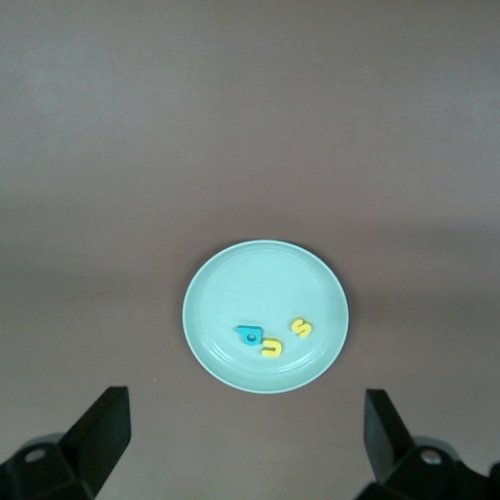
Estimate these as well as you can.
how much further forward from the gripper tips to the blue plate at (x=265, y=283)
(in cm) No need to be exact. Just the number.
Answer: 33
